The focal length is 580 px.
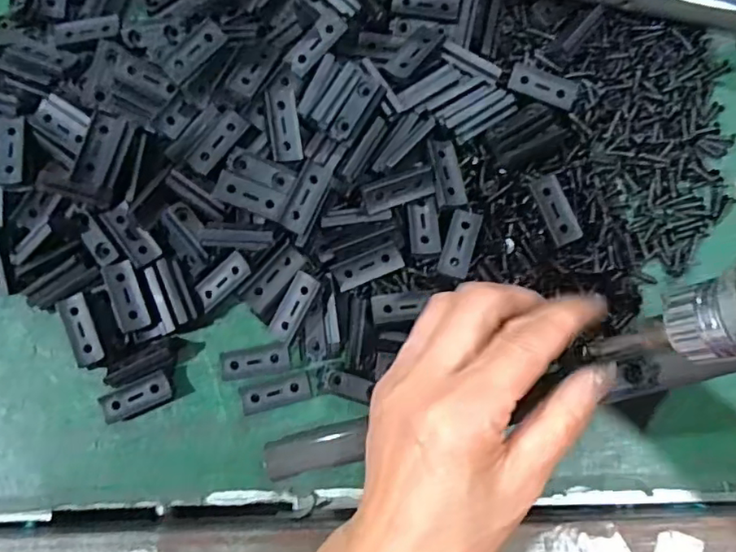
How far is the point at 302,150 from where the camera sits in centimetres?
28.7

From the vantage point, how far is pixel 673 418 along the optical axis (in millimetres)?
286

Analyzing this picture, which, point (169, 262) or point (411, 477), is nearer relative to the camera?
point (411, 477)

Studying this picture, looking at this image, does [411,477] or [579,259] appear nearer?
[411,477]

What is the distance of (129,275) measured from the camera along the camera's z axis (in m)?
0.285

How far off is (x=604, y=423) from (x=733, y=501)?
0.071 m

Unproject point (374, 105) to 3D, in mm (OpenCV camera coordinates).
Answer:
(3, -84, 285)

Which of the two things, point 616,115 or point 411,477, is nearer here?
point 411,477

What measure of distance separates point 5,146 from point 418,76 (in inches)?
8.28

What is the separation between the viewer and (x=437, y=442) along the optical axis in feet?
0.664

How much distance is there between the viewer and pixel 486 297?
0.767 ft

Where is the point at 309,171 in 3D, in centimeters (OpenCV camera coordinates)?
(-2.9, -5.1, 28.2)

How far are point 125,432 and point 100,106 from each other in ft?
0.540

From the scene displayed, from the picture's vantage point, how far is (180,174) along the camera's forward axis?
0.936 ft

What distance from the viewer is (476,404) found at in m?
0.202

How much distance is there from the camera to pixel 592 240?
29.6 centimetres

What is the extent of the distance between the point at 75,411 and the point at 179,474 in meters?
0.061

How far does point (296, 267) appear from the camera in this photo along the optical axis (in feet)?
0.934

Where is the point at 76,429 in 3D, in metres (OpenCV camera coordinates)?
(-0.145, 0.077, 0.290)

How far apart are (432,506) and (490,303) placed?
8.0 centimetres

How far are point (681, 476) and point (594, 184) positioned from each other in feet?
0.491
